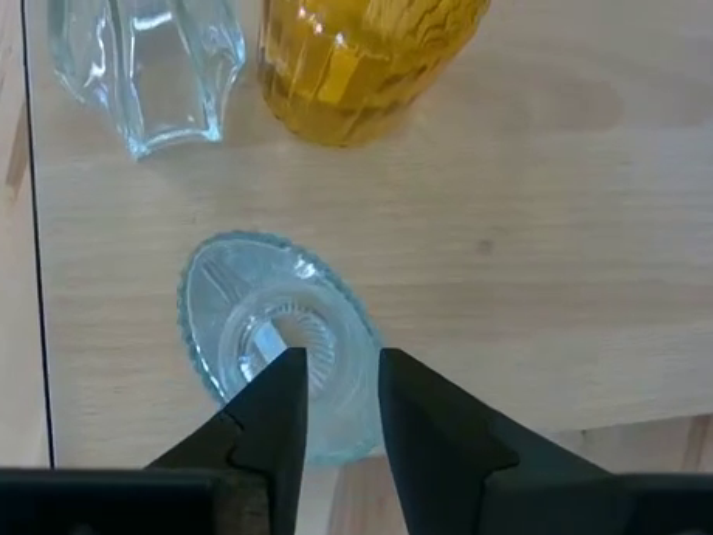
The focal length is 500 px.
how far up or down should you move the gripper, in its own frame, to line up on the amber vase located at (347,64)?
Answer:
6.5 centimetres up.
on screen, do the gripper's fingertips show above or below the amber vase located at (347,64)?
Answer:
Below.
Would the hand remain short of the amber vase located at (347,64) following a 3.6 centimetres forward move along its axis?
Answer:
Yes.
